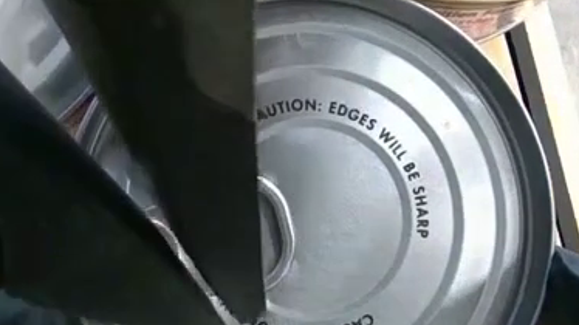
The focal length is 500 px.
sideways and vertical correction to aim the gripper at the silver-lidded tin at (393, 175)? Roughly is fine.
12 mm to the right, then 24 mm up.

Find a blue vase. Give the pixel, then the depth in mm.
I don't see any blue vase in this image.

